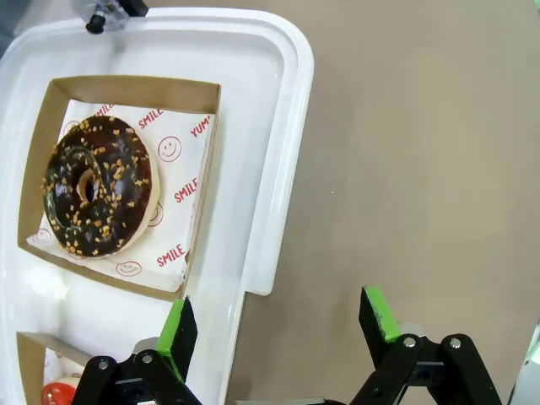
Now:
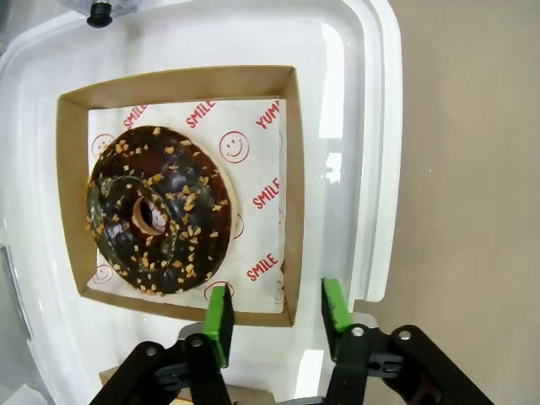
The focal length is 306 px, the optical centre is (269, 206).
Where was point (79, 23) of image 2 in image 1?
[81, 29]
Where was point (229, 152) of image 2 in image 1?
[165, 152]
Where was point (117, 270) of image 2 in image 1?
[52, 225]
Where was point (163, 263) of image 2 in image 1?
[87, 221]
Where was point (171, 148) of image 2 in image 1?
[117, 131]
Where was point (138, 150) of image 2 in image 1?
[94, 129]
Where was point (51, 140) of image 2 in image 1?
[34, 119]
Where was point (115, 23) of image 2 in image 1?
[106, 35]
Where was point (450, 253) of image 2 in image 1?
[349, 272]
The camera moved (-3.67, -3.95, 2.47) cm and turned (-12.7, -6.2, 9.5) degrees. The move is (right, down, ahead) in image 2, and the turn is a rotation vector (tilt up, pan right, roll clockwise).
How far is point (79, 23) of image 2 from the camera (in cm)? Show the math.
Same point in image 1: (81, 29)
Lens distortion: too large to triangulate
Depth by eye ≈ 14.8 cm
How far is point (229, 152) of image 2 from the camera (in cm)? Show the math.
Same point in image 1: (165, 152)
Lens distortion: small
Without the rotation = (165, 152) rotated by (12.7, 6.2, -9.5) degrees = (182, 98)
Parallax in y = 98 - 152 = -54 px
Pixels from centre = 98 - 206 = -108 px
Depth = (focal length * move down - pixels from centre * move ahead) / parallax = (306 * (-3.95) - (-108) * 2.47) / (-54) = (-1208.7 - (-266.76)) / (-54) = -941.94 / (-54) = 17.4 cm
